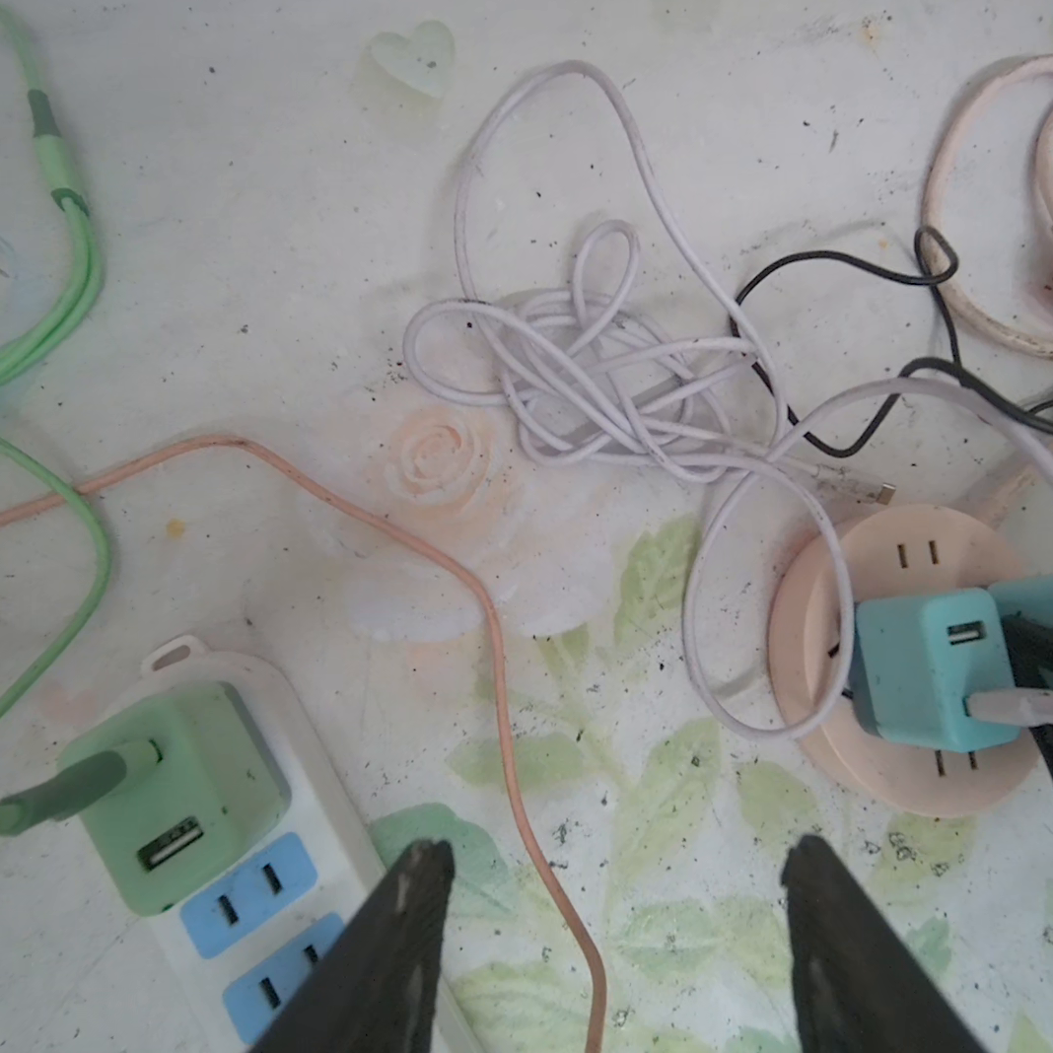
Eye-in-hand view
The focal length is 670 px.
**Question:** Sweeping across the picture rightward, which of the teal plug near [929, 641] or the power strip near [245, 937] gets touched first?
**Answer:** the power strip

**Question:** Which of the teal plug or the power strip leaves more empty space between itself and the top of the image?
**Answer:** the power strip

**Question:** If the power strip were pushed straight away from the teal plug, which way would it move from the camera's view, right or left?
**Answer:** left

